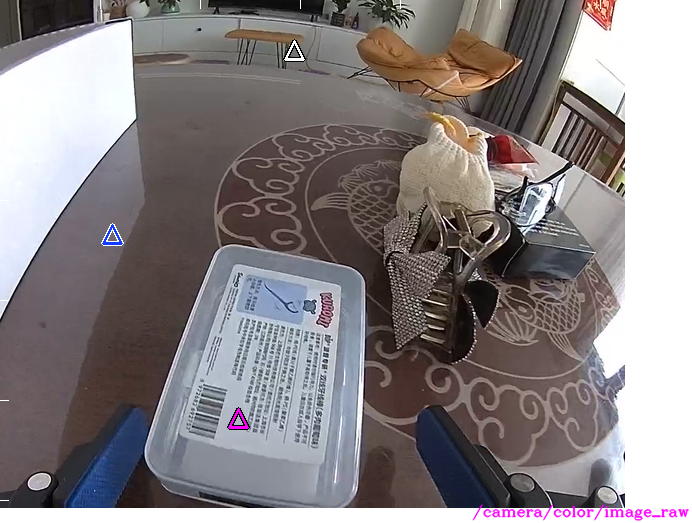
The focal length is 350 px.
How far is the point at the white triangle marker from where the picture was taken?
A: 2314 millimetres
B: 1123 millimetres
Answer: A
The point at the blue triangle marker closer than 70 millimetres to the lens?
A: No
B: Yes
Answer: A
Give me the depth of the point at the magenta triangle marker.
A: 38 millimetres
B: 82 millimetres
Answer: B
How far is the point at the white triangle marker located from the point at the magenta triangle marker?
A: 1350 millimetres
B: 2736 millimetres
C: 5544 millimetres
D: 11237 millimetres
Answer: B
